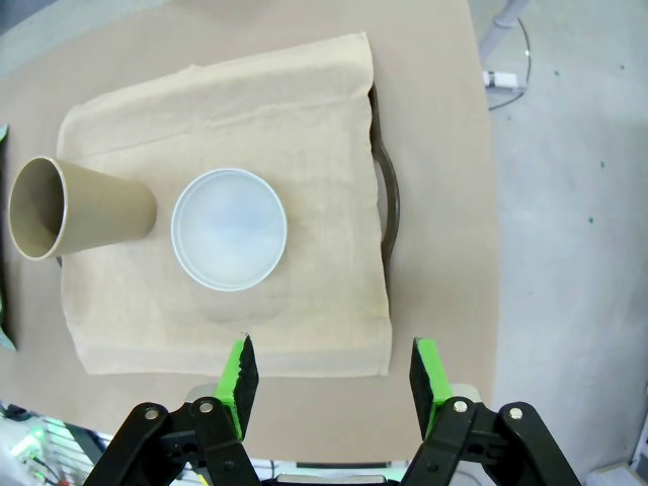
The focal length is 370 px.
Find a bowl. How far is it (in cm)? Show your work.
Position in the image: (229, 229)
Opposite edges: (229, 169), (229, 291)
Apparent size = 291 − 169 = 122 px
Actual size ≈ 12.0 cm
Depth = focal length × actual size ÷ apparent size = 370 × 12.0 ÷ 122 = 36.4 cm
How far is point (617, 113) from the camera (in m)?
0.963
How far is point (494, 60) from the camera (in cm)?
104.3
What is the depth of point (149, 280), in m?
0.405
